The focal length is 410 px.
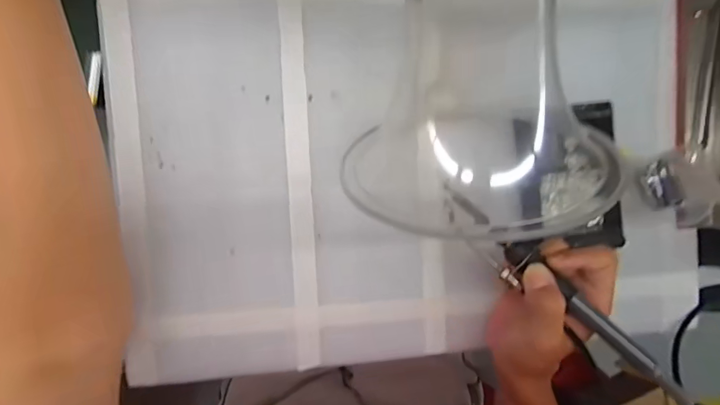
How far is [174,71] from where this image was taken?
332mm

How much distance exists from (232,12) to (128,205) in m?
0.18

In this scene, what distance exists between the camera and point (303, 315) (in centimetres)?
34.7

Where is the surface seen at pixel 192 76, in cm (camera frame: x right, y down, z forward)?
(-13.6, -10.2, 33.5)

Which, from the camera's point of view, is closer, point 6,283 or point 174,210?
point 6,283

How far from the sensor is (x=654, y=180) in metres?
0.36

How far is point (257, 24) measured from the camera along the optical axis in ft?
1.11

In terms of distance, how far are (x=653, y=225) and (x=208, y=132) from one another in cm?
39.5

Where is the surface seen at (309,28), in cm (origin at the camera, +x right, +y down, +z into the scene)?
(-4.1, -14.3, 34.1)

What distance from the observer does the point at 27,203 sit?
20.7 cm

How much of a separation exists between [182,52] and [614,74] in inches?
15.80

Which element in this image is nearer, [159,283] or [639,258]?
[159,283]

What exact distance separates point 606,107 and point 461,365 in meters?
0.33

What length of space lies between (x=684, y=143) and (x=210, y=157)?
0.42m

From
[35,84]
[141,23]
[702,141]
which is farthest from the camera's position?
[702,141]

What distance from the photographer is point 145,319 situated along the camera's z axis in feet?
1.08

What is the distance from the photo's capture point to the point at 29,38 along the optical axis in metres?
0.20

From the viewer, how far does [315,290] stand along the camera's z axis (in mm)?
348

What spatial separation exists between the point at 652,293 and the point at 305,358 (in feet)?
1.08

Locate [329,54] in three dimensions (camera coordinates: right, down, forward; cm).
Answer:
(-2.5, -12.3, 34.5)

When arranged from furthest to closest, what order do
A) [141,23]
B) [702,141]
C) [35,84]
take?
[702,141], [141,23], [35,84]

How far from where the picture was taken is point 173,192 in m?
0.33

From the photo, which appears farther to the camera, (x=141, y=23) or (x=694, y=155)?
(x=694, y=155)
